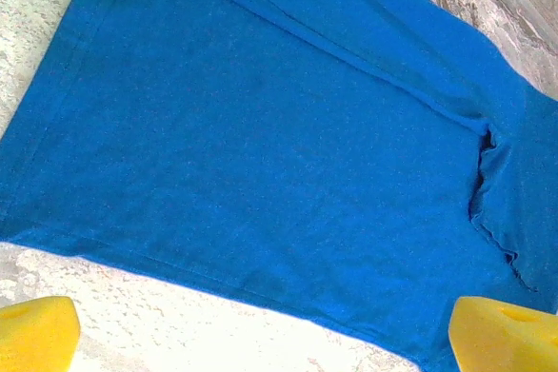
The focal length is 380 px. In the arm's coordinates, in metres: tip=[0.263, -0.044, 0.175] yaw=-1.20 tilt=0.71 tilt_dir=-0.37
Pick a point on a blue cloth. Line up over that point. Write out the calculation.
Blue cloth: at (265, 128)
Going straight down, the gripper lands at: (135, 246)
Gap right in the image: about 0.092 m
Gap up in the image: about 0.082 m
Image right, in the arm's axes = (cos(yaw), sin(yaw)) = (cos(-1.20), sin(-1.20)) = (0.362, -0.932)
Image up, in the arm's axes = (-sin(yaw), cos(yaw)) = (0.932, 0.362)
Move = gap right * image right + gap up * image up = 0.092 * (0.362, -0.932) + 0.082 * (0.932, 0.362) = (0.110, -0.056) m
Goal = tip + move = (0.263, -0.044) + (0.110, -0.056) = (0.373, -0.100) m
Distance to move = sqrt(0.110^2 + (-0.056)^2) = 0.123 m
Lined up to begin with (within 0.02 m)? 0.123 >= 0.02, so no
